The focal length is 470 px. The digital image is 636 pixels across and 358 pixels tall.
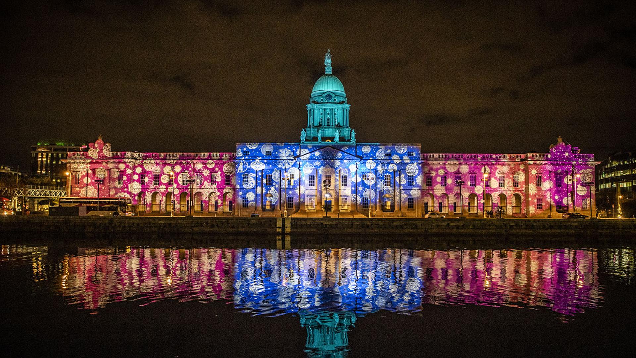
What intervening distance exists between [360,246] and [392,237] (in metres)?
6.86

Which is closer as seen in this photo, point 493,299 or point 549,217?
point 493,299

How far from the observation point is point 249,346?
14.3m

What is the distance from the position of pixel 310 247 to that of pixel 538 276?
18394mm

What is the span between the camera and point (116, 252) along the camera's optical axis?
1341 inches

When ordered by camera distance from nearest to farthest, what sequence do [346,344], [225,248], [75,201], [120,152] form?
[346,344] → [225,248] → [75,201] → [120,152]

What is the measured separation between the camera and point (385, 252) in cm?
3575

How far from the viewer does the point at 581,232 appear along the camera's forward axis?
47.2m

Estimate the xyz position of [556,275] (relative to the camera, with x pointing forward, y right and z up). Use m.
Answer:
(25.91, 13.08, -5.28)

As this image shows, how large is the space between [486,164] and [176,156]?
44.7 meters

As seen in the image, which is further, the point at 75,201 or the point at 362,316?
the point at 75,201

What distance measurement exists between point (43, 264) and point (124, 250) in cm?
733

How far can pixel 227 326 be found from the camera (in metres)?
16.2

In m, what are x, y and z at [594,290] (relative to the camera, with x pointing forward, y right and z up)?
(22.14, 12.98, -5.24)

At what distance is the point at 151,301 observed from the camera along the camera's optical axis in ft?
63.8

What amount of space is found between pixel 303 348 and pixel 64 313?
381 inches

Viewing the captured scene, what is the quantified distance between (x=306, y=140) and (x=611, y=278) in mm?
56051

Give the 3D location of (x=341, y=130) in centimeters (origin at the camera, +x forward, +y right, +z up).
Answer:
(7675, 385, 794)

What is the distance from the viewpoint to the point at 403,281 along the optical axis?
23750mm

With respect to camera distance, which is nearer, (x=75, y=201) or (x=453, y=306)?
(x=453, y=306)

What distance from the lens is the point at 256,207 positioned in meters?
66.1

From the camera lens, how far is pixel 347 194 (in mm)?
65938

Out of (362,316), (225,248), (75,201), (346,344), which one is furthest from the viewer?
(75,201)
